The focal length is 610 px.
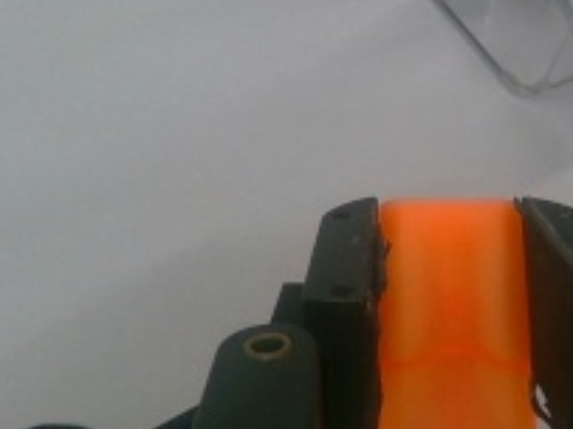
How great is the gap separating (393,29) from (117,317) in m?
0.123

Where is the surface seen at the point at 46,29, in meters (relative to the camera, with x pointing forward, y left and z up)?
(0.204, 0.072, 0.056)

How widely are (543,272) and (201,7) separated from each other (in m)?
0.157

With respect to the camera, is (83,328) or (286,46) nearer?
(83,328)

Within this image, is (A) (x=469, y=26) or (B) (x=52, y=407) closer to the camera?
(B) (x=52, y=407)

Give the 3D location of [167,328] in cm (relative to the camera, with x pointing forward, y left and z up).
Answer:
(15.1, 2.7, -2.7)

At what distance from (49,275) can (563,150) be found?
0.144 meters

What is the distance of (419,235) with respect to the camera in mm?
91

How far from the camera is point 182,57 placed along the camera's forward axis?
19.6 centimetres

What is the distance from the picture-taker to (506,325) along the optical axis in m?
0.084

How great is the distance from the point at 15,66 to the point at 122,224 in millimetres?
65

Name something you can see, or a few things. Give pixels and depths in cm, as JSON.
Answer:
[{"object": "orange-and-translucent rectangular plastic block", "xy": [455, 328], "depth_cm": 8.4}]

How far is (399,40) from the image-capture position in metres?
0.198

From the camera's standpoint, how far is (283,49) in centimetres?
19.7

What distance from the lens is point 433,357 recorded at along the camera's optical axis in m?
0.083

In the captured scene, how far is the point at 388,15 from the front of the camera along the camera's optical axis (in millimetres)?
204

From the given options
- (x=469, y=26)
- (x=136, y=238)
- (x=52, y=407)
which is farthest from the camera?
(x=469, y=26)

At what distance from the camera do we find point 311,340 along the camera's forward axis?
7.4 cm
